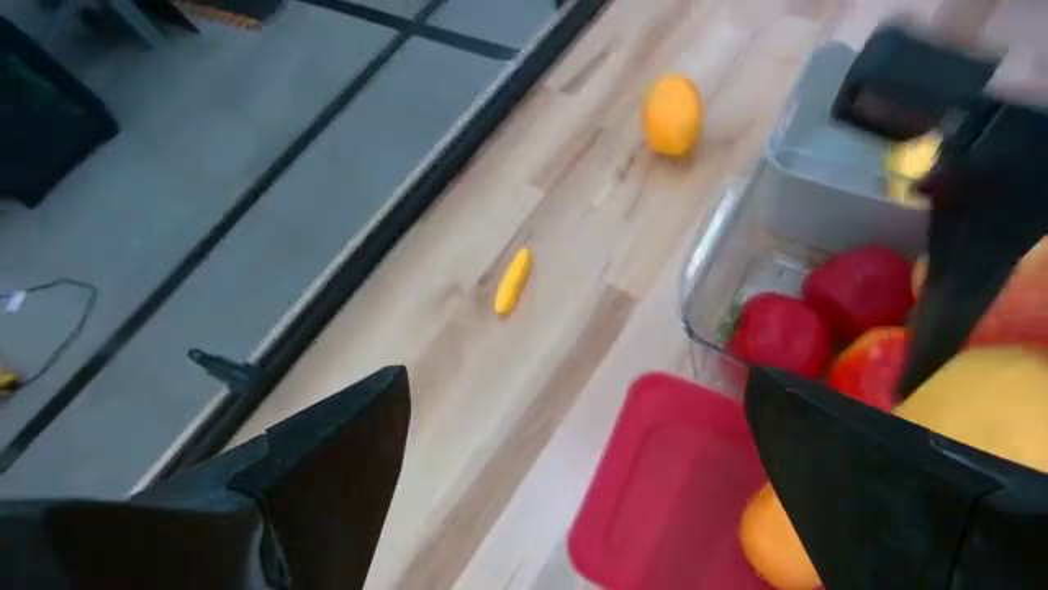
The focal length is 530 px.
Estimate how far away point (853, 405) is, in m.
0.084
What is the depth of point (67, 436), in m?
1.558
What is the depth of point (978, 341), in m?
0.170
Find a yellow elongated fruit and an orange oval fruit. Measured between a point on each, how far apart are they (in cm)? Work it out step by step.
Yellow elongated fruit: pixel (514, 277), depth ≈ 44.9 cm
Orange oval fruit: pixel (672, 113), depth ≈ 45.0 cm
Difference across the image ≈ 19.3 cm
Depth difference = 45.0 - 44.9 = 0.1 cm
Straight-line distance = sqrt(difference across the image^2 + depth difference^2) = sqrt(19.3^2 + 0.1^2) = 19.3 cm
